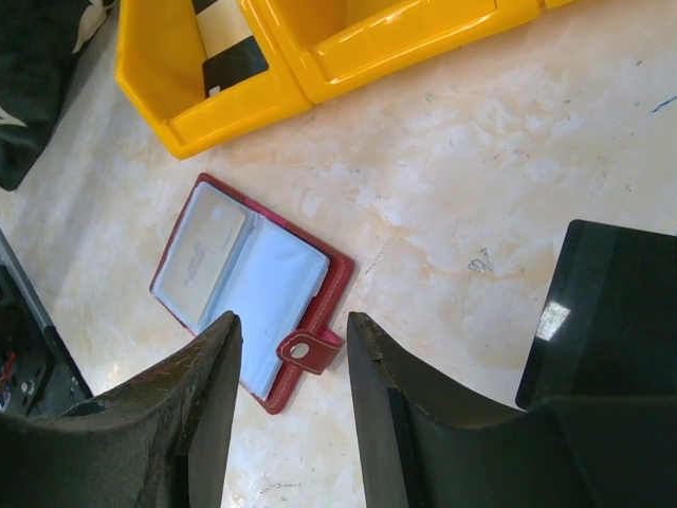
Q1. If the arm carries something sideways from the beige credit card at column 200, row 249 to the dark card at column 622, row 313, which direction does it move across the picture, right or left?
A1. Right

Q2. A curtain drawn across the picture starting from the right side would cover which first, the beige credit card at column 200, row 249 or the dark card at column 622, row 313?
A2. The dark card

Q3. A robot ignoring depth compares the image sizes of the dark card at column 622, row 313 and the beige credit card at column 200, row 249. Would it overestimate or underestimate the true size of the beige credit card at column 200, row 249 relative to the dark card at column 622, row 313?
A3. Underestimate

